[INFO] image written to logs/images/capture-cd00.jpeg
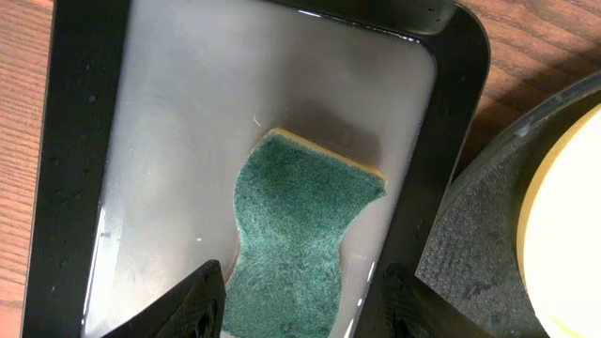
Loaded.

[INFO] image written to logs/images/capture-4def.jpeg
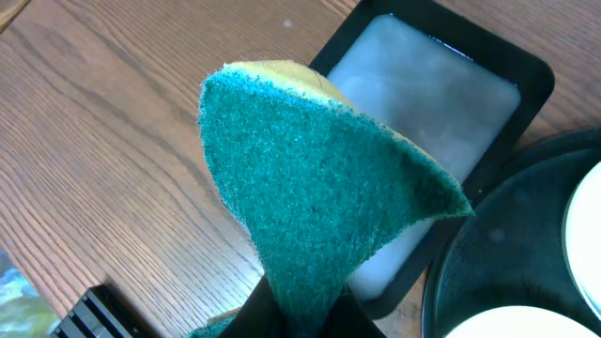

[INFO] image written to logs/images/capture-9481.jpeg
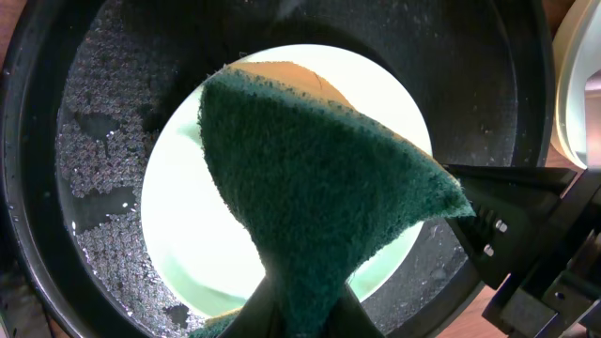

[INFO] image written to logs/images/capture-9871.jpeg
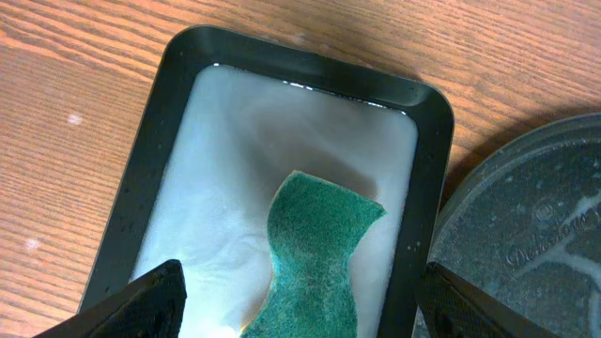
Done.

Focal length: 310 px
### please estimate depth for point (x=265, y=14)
23.7 centimeters.

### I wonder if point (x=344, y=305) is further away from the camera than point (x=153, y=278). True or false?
True.

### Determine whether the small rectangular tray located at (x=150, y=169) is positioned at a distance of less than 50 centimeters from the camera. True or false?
True.

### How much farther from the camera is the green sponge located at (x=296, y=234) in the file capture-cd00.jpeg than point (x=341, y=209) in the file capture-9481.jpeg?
8.8 centimeters.

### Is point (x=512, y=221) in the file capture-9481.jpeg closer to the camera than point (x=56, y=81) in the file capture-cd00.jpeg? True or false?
False.

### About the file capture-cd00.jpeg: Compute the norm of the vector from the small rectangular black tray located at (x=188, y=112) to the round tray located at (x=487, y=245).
19.5 centimeters.

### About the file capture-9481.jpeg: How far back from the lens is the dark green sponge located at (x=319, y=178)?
6.6 centimeters.

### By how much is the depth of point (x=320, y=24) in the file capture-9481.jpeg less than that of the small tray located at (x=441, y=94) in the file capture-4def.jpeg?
12.3 centimeters.

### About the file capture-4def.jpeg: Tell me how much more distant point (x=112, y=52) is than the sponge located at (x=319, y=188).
31.0 centimeters.

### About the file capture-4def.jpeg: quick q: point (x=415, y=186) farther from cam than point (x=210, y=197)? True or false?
False.

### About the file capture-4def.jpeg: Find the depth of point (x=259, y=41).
34.6 centimeters.

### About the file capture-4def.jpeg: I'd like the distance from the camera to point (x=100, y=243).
33.1 centimeters.

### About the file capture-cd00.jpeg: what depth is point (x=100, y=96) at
16.1 centimeters.

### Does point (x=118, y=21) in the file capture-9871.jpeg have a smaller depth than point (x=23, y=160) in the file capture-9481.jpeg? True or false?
False.

